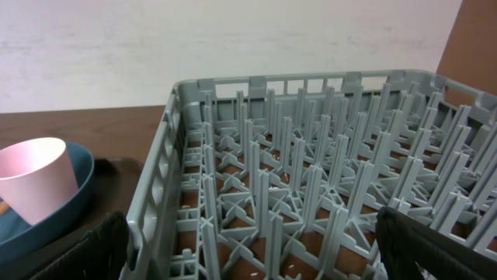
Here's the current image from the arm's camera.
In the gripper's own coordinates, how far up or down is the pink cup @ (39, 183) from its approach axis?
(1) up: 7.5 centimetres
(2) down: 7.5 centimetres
(2)
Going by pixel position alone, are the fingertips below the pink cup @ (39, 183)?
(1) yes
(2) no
(1)
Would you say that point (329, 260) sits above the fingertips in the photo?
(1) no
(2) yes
(1)
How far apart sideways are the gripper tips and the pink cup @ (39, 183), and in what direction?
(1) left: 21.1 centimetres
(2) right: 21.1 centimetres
(1)
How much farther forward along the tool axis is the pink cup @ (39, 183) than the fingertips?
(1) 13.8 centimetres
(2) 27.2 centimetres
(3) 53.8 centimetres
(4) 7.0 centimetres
(1)
